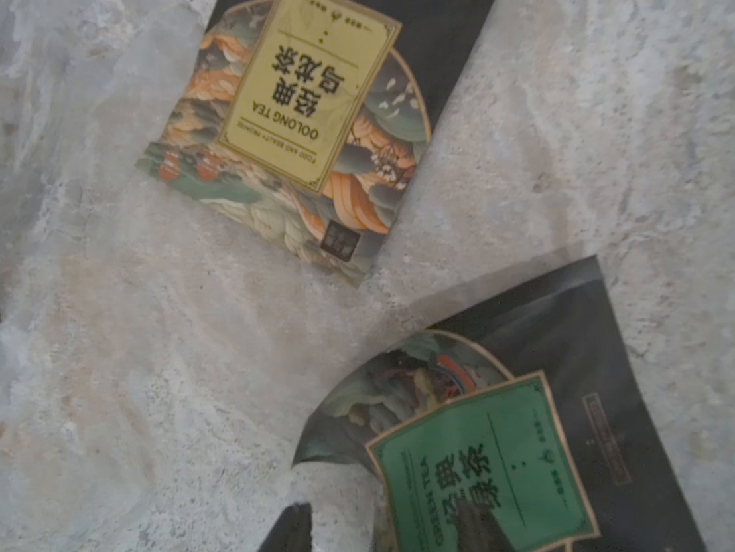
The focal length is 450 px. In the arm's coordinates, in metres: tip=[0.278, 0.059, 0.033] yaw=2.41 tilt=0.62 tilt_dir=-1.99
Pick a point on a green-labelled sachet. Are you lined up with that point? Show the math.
Green-labelled sachet: pixel (496, 468)
Going straight down, the gripper lands at: (397, 503)
Offset right in the image ≈ 0.024 m
Offset up in the image ≈ 0.008 m
Image right, in the arm's axes = (cos(yaw), sin(yaw)) = (cos(2.41), sin(2.41)) = (-0.744, 0.668)
Image up, in the arm's axes = (-sin(yaw), cos(yaw)) = (-0.668, -0.744)
Move = offset right × image right + offset up × image up = 0.024 × (-0.744, 0.668) + 0.008 × (-0.668, -0.744) = (-0.023, 0.010) m
Goal = tip + move = (0.278, 0.059) + (-0.023, 0.010) = (0.255, 0.069) m
Length of the move = √((-0.023)² + 0.010²) = 0.025 m
Lined up (within 0.02 m)? 0.025 ≥ 0.02, so no
